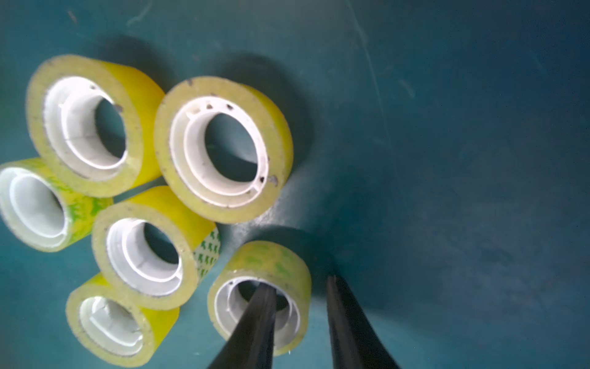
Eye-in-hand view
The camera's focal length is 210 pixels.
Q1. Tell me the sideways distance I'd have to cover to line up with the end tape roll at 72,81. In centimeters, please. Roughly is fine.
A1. Left: 8 cm.

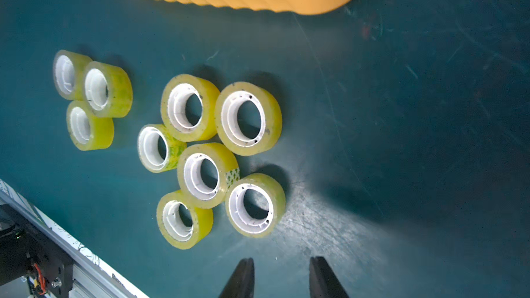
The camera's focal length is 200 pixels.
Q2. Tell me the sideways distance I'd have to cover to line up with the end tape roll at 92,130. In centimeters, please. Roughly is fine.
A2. Left: 19 cm.

